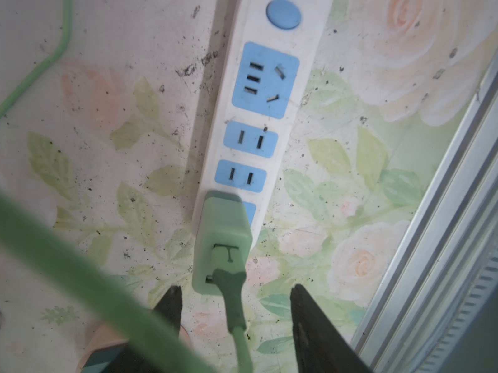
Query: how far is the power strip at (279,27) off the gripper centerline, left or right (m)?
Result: 0.023 metres to the right
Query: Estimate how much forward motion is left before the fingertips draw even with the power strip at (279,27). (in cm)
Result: 8.0 centimetres
